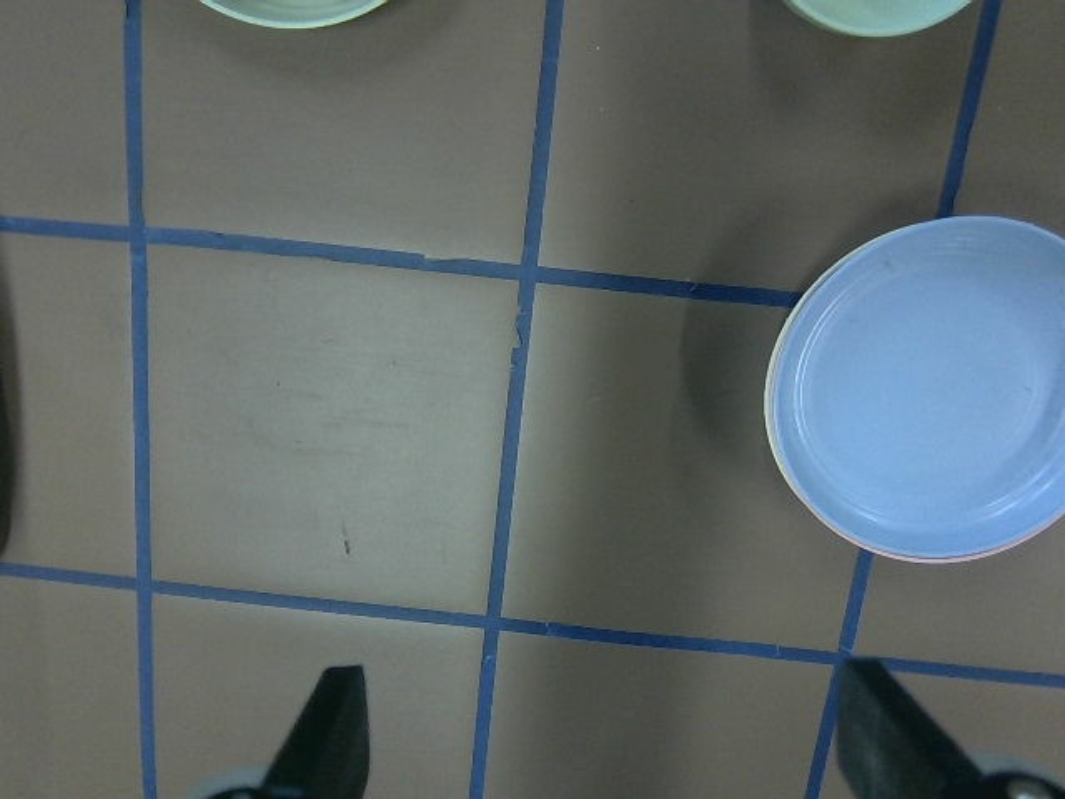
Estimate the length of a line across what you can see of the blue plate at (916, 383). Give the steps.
Real size ~ 20.3 cm
Opposite edges: (915, 225), (915, 560)
Size in pixels = 560 - 225 = 335 px
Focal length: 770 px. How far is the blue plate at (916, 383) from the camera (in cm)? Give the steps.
Distance from the camera = focal length * real size / size in pixels = 770 * 20.3 / 335 = 46.7 cm
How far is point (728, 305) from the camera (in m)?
0.474
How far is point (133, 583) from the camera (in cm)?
53.6
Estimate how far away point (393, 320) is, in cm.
48.2
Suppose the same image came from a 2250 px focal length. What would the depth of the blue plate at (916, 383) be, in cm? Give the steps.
Distance from the camera = focal length * real size / size in pixels = 2250 * 20.3 / 335 = 136.3 cm
